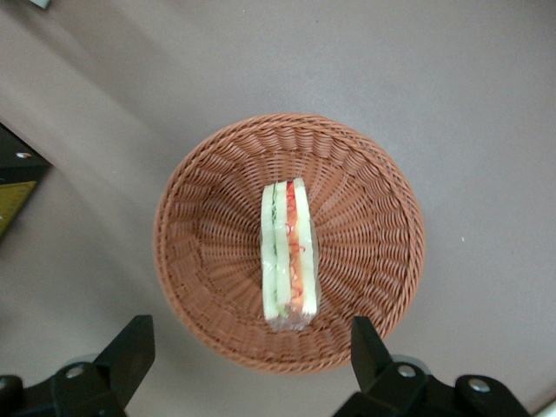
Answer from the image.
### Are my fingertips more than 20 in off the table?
no

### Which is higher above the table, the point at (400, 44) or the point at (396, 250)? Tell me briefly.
It's the point at (396, 250).

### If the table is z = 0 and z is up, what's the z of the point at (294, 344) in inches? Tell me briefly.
It's 1.3 in up.

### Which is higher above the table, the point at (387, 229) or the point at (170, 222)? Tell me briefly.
It's the point at (170, 222).

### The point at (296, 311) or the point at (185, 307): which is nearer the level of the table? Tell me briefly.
The point at (185, 307) is lower.

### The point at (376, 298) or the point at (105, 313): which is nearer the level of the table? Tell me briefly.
It's the point at (105, 313).

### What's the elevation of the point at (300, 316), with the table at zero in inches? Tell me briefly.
It's 5.0 in up.

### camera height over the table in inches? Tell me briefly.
It's 15.9 in up.

